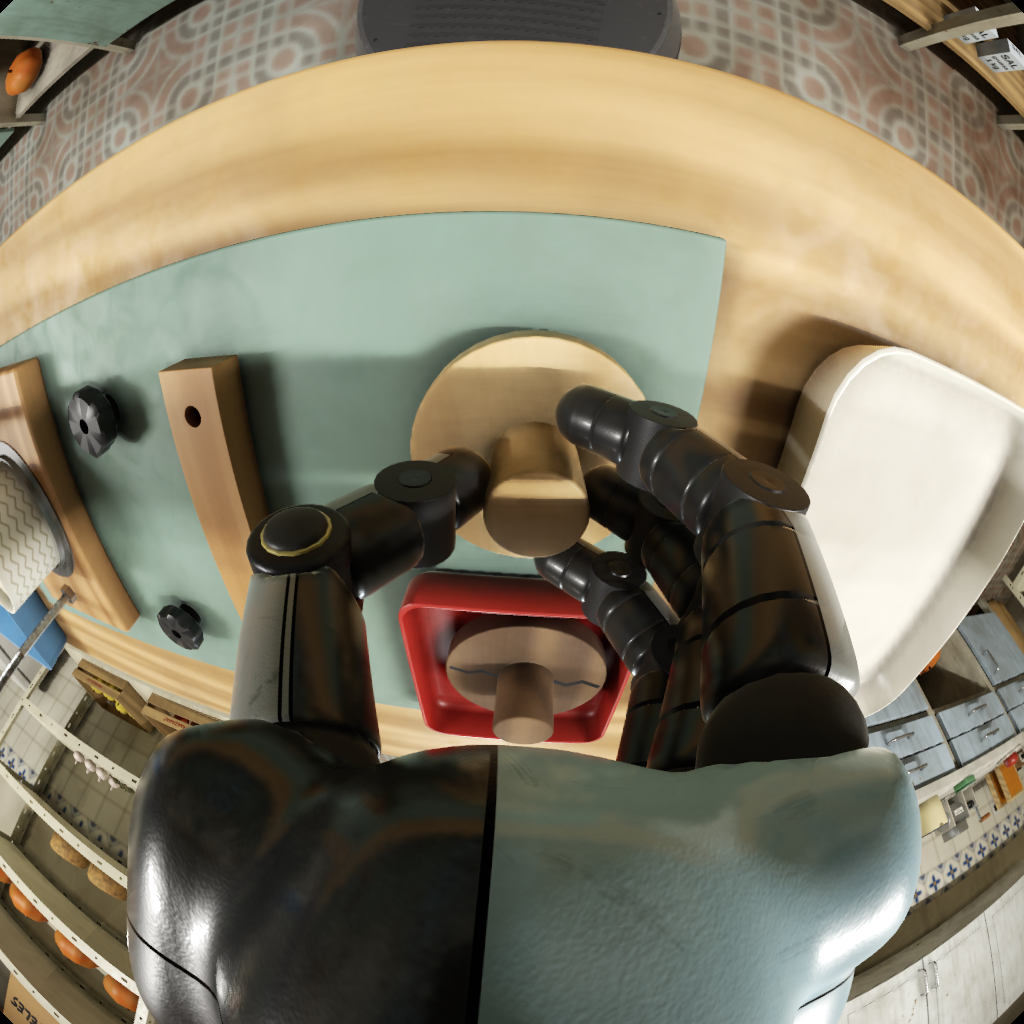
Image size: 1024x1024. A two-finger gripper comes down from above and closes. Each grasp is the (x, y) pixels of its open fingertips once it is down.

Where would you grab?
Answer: [[88, 368], [125, 457]]

